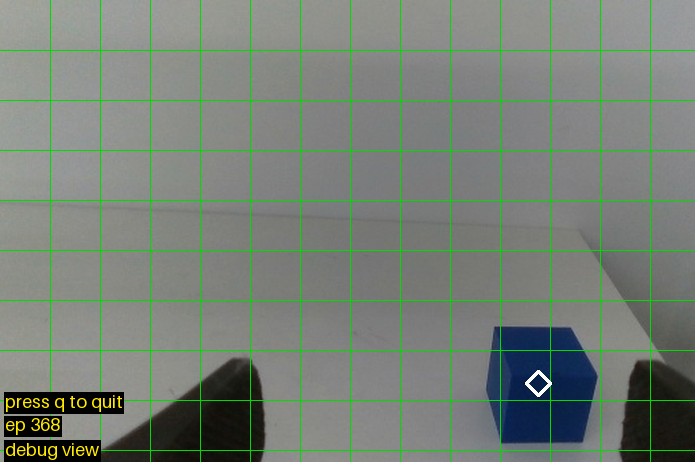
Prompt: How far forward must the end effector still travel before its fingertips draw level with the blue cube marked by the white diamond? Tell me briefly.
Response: The blue cube marked by the white diamond: 18.7cm.

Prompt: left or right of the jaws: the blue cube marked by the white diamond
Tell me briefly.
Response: right

